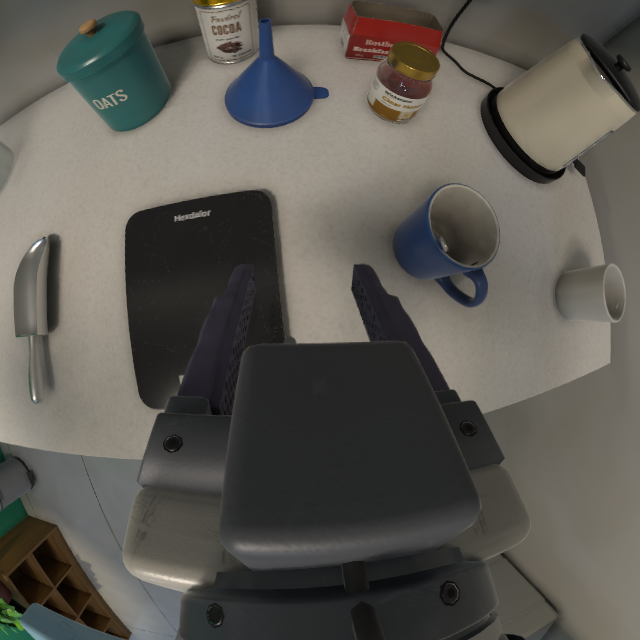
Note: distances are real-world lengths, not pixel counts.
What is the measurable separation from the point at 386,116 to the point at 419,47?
0.340 ft

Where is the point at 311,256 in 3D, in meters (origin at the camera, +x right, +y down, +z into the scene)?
(-0.009, -0.067, 0.306)

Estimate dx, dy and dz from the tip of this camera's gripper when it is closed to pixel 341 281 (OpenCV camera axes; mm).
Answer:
(32, -16, 142)

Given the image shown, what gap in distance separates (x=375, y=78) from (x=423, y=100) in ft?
0.205

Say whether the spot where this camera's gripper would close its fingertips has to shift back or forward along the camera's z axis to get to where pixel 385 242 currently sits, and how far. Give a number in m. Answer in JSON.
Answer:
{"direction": "forward", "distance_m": 0.147}

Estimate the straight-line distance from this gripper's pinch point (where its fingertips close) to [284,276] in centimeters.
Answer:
14.1

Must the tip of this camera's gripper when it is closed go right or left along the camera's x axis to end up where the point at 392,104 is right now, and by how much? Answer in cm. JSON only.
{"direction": "right", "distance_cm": 9.5}

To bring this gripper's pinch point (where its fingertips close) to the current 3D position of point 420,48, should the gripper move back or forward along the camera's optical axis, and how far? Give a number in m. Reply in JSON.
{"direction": "forward", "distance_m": 0.051}

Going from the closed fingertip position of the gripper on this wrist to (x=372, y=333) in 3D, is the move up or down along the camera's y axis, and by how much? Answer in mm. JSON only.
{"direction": "down", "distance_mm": 31}

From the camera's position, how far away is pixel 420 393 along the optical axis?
42 mm

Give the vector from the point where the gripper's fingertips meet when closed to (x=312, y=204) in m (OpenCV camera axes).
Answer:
(0.001, -0.102, 0.139)

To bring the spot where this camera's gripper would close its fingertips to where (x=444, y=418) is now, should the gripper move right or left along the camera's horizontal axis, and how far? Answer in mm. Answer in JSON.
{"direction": "right", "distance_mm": 27}

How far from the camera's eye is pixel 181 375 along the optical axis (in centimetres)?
27.5

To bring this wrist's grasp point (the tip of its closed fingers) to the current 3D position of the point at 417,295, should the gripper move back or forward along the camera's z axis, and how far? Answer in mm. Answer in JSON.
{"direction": "forward", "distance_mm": 151}

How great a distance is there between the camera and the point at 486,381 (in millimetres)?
329

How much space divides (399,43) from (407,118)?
103 millimetres

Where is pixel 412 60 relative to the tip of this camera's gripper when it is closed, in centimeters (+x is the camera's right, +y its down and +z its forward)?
(10.8, -25.2, 5.0)

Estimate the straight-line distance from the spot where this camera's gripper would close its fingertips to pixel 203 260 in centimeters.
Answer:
15.8

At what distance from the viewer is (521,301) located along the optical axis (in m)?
0.334

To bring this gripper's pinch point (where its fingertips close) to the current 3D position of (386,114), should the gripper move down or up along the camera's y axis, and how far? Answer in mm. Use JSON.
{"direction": "up", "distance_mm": 230}
